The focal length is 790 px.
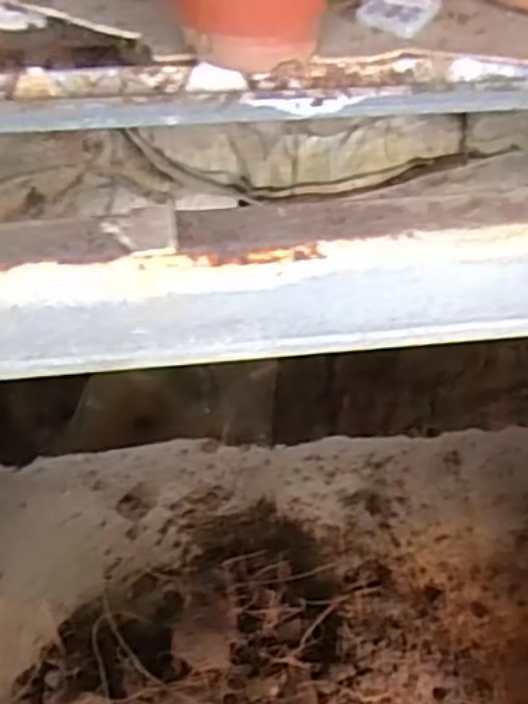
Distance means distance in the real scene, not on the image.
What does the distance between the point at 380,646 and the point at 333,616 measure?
3.3cm

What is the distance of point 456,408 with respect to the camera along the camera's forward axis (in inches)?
40.19

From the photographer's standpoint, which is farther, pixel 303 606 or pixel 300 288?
pixel 303 606

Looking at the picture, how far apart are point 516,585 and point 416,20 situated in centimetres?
38.2

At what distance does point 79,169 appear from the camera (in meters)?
0.906

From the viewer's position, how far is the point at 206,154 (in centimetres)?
85.0

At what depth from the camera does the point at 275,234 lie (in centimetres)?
37.8

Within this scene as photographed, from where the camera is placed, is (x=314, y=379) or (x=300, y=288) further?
(x=314, y=379)

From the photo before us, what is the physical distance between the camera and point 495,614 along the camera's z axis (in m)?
0.496

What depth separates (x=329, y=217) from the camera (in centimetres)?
38.6

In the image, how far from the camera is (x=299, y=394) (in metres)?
1.056

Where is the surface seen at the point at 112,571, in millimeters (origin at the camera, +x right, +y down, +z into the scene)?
(-100, 145, 520)

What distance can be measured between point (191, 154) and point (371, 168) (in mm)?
192

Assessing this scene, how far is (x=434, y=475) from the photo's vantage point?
0.575 metres

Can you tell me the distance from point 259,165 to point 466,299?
1.614 feet

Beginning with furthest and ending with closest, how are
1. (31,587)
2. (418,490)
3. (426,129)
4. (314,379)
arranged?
(314,379), (426,129), (418,490), (31,587)

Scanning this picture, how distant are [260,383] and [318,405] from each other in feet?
0.521

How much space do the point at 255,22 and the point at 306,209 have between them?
0.151 m

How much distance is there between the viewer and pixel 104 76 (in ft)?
1.676

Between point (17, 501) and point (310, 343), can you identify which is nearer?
point (310, 343)

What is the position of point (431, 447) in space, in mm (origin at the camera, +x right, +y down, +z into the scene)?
(127, 73, 593)

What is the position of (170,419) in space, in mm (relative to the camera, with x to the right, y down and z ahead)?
(-110, 81, 940)

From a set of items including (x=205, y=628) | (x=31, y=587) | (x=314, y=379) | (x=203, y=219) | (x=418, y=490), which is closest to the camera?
(x=203, y=219)
